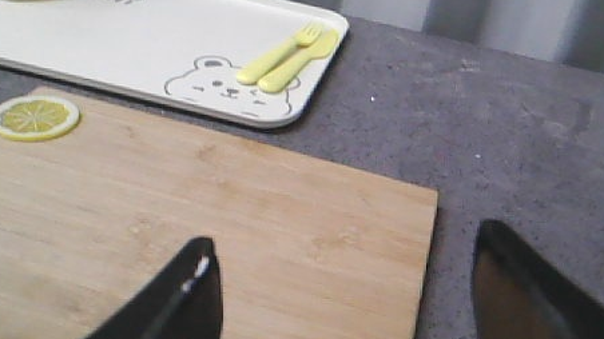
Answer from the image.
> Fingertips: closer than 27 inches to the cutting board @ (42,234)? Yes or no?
Yes
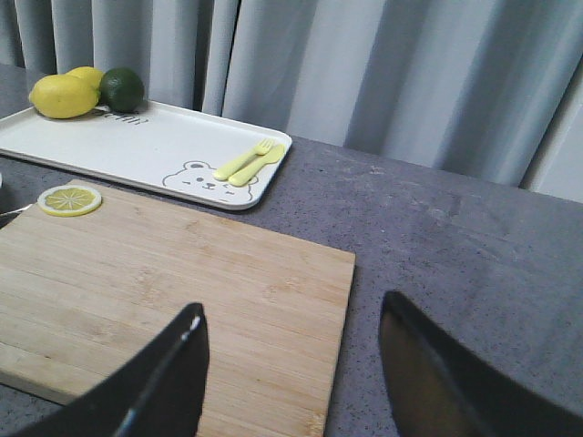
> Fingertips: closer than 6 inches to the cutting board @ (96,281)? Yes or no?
No
